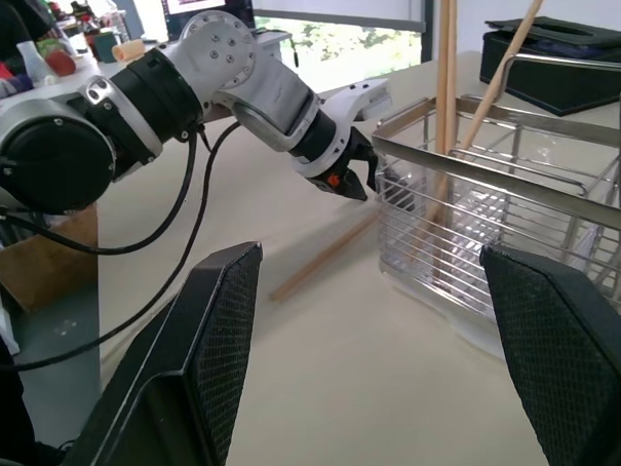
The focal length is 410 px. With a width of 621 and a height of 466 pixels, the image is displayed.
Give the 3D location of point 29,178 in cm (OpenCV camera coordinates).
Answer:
(-17.0, -3.3, 24.2)

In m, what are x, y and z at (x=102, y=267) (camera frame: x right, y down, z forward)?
(-0.219, 0.036, 0.425)

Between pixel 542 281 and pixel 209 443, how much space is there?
6.4 cm

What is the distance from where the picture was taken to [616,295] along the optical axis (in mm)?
224

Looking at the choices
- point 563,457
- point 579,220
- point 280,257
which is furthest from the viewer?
point 280,257

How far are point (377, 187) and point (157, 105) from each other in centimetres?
16.9

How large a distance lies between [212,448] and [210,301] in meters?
0.024

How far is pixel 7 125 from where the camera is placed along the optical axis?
0.237 m

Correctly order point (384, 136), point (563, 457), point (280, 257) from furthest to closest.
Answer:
point (280, 257) → point (384, 136) → point (563, 457)

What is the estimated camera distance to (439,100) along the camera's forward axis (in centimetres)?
30.4

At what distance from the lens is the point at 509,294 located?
8.6 centimetres

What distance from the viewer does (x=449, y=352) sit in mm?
282

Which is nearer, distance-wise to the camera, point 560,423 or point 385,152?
point 560,423

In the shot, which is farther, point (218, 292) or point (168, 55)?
point (168, 55)

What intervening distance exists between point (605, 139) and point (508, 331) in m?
0.205

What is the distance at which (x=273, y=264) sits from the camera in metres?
0.388

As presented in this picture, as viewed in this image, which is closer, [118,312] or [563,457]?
[563,457]

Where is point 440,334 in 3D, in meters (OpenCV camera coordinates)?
(0.096, 0.074, 0.296)

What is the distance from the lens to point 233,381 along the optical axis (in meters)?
0.075

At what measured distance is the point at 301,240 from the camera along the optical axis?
0.413m

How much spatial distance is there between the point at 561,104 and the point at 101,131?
614 millimetres

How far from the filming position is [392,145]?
0.253 m

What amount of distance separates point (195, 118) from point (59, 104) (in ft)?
0.290
